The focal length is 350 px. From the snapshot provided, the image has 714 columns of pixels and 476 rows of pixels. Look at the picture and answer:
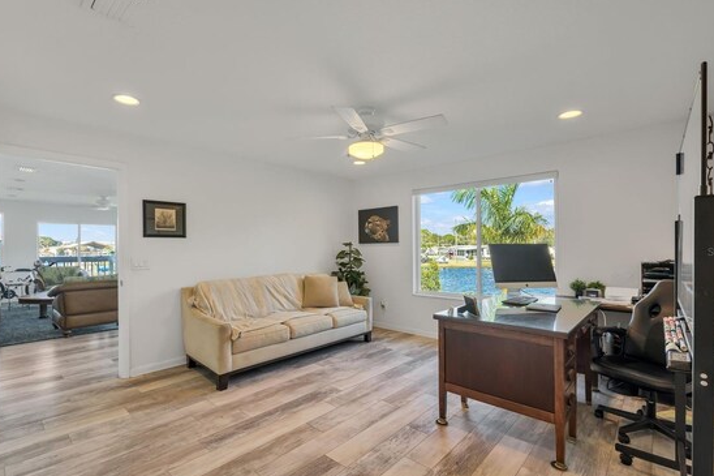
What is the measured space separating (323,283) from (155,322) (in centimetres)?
210

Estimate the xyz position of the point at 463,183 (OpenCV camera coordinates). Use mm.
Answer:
(1381, -710, 4736)

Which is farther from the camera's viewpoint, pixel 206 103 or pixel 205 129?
pixel 205 129

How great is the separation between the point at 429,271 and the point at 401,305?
655 millimetres

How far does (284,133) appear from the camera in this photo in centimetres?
353

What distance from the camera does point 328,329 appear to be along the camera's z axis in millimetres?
4141

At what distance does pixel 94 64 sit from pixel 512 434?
12.0 feet

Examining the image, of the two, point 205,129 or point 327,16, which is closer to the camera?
point 327,16

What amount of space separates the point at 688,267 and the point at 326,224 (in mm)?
4388

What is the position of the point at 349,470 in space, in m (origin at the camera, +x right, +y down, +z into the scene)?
(-0.05, 1.35, 1.98)

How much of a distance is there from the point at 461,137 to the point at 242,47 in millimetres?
2449

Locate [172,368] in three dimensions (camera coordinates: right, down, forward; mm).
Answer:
(-1999, 1411, 3619)

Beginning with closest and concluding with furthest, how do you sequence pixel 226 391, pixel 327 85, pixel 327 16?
1. pixel 327 16
2. pixel 327 85
3. pixel 226 391

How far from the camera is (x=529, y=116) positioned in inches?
127

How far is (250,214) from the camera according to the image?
14.8 ft

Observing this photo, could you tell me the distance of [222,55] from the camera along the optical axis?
2111 millimetres

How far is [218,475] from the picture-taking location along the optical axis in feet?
6.26

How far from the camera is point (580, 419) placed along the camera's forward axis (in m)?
2.65

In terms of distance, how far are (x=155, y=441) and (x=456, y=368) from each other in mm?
2131

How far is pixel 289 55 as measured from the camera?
213cm

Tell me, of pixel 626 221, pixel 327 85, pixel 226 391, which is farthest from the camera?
pixel 626 221

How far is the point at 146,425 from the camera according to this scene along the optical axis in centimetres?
243

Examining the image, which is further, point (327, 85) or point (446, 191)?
point (446, 191)
